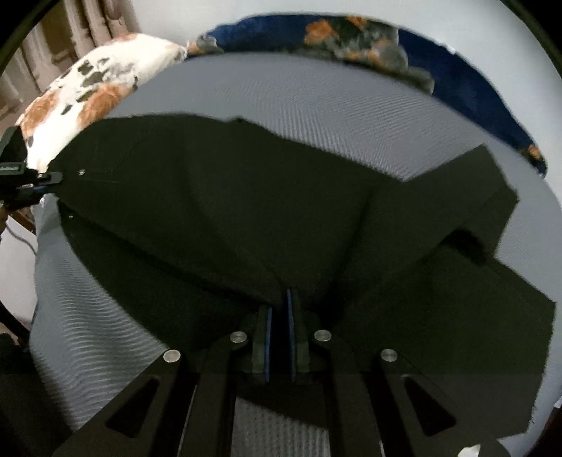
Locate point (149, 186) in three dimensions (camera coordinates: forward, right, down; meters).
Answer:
(0.156, -0.110, -0.045)

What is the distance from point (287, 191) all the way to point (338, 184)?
0.038m

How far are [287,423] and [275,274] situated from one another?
113 mm

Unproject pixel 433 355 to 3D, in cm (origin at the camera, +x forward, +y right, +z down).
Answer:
(9.2, 9.3, 7.0)

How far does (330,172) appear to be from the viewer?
0.515ft

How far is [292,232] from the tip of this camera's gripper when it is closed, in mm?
42

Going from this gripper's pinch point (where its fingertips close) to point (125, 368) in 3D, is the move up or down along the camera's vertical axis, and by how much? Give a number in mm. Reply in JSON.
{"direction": "down", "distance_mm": 78}

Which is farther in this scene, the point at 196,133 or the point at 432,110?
the point at 432,110

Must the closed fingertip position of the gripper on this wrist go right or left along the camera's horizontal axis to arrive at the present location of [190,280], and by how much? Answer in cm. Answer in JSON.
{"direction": "left", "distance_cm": 5.8}

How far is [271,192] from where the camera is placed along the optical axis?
5.94 inches

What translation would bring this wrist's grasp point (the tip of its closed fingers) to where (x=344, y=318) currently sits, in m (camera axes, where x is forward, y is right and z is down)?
(-0.020, 0.034, 0.006)

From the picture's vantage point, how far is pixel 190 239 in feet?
0.439

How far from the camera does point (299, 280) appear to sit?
124mm

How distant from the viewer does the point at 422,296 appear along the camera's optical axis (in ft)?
0.360

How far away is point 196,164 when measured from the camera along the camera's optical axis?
6.26 inches

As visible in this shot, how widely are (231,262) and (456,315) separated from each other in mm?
147

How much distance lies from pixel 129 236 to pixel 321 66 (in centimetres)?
44.1

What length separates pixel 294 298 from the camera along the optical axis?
101mm

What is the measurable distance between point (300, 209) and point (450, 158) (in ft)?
0.790

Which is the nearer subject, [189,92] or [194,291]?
[194,291]

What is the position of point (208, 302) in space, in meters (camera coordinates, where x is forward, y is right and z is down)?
(0.126, -0.044, 0.039)

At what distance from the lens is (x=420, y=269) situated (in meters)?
0.117

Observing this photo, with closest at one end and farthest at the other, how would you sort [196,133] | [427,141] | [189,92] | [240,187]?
[240,187] < [196,133] < [427,141] < [189,92]

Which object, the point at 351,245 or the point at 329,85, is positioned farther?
the point at 329,85

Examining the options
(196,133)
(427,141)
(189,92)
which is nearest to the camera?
(196,133)

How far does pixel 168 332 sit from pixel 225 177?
118 mm

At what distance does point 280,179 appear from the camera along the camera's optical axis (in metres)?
0.156
